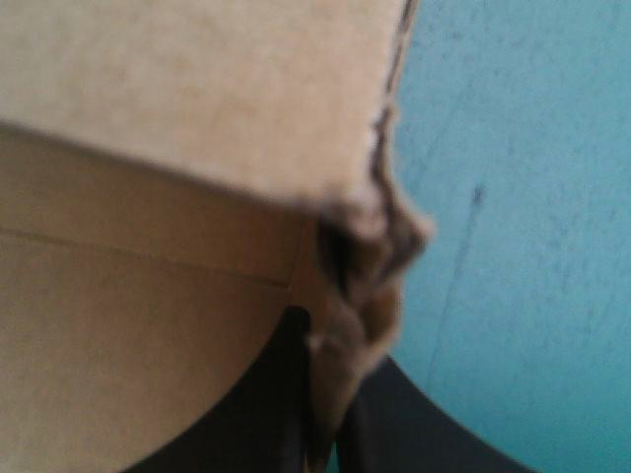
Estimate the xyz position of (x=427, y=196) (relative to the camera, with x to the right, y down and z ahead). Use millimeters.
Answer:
(56, -8, 242)

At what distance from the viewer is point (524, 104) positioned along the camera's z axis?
237 millimetres

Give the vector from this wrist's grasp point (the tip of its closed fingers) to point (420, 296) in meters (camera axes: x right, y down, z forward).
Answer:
(0.052, 0.010, 0.124)

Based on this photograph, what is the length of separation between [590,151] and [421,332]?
12.1 centimetres

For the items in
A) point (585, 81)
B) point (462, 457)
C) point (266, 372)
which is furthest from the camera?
point (585, 81)

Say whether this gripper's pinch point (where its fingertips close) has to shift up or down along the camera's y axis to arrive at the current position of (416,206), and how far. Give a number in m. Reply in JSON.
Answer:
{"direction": "up", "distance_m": 0.036}

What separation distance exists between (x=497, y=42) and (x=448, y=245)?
100 millimetres

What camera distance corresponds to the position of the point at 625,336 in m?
0.25

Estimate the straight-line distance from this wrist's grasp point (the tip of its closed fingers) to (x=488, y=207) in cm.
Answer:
15.1

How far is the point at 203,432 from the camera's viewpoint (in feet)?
0.23

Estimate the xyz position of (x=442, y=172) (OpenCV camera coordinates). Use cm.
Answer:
(6.3, -2.0, 24.1)

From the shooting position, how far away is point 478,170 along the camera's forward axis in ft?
0.79

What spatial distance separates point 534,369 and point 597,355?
0.03m

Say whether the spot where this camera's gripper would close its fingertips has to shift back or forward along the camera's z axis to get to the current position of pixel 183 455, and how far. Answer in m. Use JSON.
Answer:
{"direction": "back", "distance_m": 0.060}

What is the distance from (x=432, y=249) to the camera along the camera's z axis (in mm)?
244

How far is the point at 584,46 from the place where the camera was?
0.770ft

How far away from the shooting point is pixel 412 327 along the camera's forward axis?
248 millimetres

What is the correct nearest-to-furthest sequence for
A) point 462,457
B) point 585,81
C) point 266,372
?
point 462,457 < point 266,372 < point 585,81

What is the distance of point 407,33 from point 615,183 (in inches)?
4.94

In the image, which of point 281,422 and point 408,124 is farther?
point 408,124

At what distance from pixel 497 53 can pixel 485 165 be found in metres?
0.05

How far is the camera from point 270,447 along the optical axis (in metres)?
0.06

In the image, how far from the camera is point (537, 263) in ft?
0.80

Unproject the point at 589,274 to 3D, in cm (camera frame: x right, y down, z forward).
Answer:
(13.7, 3.0, 24.6)

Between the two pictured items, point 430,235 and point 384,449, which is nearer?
point 384,449

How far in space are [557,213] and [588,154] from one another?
32 millimetres

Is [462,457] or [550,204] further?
[550,204]
